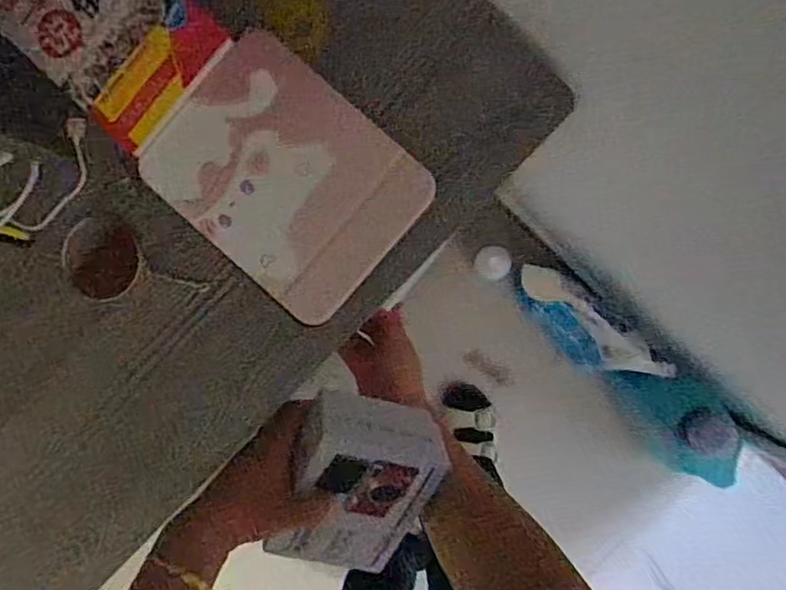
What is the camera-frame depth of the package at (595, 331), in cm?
96.9
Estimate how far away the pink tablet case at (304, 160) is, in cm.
47.8
